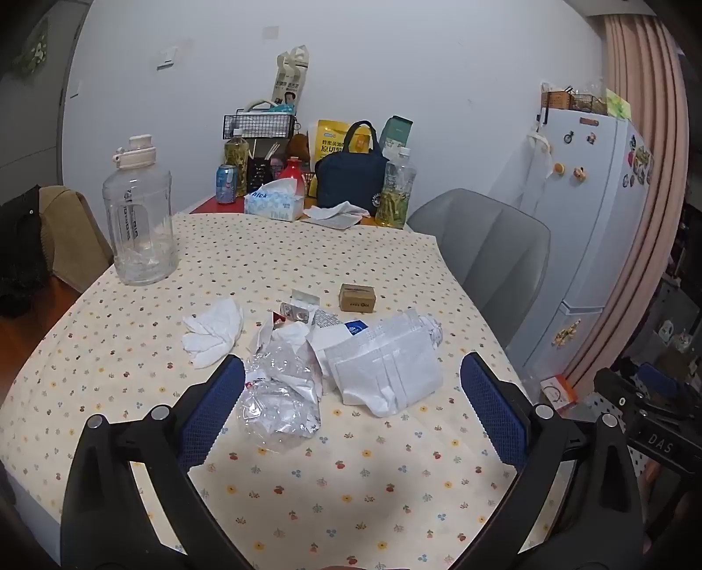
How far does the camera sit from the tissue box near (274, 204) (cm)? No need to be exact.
62cm.
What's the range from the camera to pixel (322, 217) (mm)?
720mm.
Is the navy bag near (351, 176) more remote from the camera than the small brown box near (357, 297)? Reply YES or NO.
YES.
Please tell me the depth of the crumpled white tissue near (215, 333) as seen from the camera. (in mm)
273mm.
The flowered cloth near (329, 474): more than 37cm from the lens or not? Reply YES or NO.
NO.
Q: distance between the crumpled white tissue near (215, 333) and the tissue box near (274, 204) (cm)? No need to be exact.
43cm.
